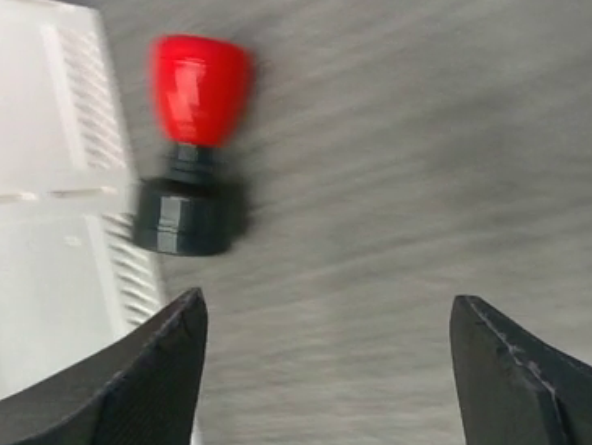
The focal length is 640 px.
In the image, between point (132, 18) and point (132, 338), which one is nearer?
point (132, 338)

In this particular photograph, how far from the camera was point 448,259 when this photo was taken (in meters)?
0.204

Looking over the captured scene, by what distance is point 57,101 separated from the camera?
26.5 centimetres

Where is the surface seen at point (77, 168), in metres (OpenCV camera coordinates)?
(-0.088, -0.022, 0.265)

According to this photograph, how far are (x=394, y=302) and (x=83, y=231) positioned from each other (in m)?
0.128

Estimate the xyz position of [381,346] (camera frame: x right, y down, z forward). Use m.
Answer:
(0.030, 0.044, 0.222)

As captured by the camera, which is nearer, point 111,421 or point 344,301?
point 111,421

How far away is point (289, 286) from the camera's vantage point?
24.4 centimetres

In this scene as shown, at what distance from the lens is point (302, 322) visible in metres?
0.242

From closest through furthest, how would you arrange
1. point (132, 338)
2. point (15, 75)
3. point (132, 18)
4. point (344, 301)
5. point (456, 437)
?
point (132, 338) → point (456, 437) → point (344, 301) → point (15, 75) → point (132, 18)

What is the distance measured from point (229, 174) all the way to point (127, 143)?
60 mm

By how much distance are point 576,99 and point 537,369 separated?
4.24 inches

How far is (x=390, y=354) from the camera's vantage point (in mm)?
220

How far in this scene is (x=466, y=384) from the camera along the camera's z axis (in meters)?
0.133

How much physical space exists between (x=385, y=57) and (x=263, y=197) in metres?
0.071

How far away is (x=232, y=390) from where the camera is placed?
10.49 inches

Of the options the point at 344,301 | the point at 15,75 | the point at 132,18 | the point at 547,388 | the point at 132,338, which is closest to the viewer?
the point at 547,388

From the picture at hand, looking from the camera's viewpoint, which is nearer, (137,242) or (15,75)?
(137,242)

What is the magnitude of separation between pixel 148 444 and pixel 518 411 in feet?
0.195

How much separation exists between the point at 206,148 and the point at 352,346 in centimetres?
8.9

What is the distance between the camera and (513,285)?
0.192 meters

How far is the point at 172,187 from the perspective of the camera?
0.742ft

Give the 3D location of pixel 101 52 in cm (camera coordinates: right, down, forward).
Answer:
(-8.5, -7.4, 28.7)
